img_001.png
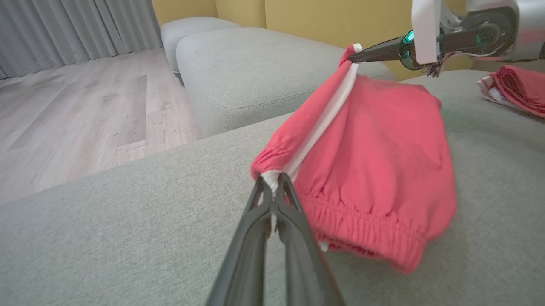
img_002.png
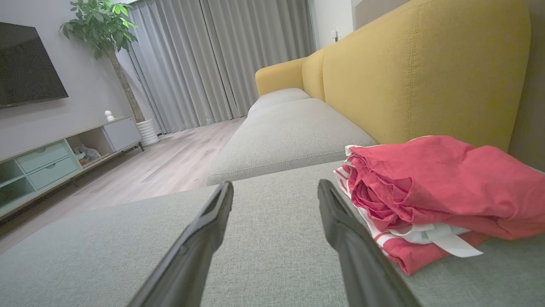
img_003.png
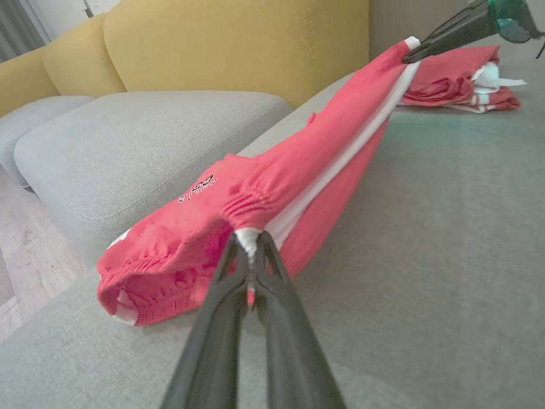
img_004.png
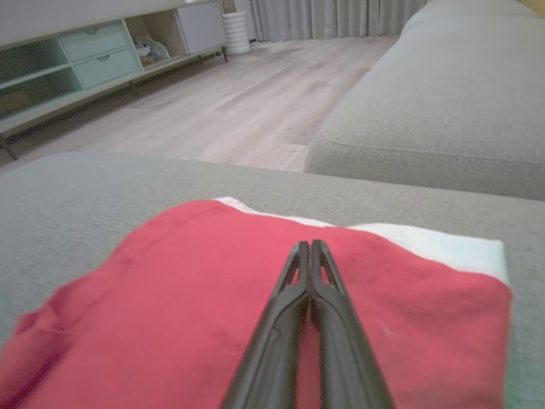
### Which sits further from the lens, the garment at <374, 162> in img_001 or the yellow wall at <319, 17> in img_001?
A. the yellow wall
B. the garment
A

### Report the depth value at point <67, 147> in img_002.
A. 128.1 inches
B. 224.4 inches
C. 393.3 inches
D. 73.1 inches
D

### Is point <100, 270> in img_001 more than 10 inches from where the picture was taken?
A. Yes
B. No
B

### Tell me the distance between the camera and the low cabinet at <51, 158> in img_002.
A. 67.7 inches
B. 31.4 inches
A

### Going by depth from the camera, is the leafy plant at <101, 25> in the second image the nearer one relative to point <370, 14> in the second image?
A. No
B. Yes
A

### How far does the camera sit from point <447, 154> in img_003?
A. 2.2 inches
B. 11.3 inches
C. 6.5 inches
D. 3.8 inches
B

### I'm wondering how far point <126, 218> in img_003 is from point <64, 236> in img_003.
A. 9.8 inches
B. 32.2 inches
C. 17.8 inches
B

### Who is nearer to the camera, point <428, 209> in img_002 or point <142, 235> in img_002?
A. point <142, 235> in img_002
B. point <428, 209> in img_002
B

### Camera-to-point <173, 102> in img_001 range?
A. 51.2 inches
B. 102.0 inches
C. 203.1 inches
A

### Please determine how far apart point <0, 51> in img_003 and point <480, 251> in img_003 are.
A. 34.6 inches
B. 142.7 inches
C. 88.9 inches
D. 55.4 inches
B

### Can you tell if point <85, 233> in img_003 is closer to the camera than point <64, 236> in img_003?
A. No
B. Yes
B

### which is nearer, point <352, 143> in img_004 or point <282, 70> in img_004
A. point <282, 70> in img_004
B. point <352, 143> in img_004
B

